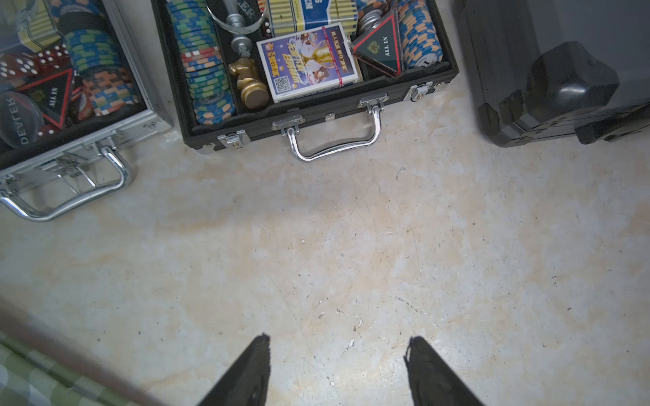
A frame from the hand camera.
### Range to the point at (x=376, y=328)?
around 240mm

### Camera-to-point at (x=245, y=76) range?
around 227mm

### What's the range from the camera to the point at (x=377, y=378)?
around 235mm

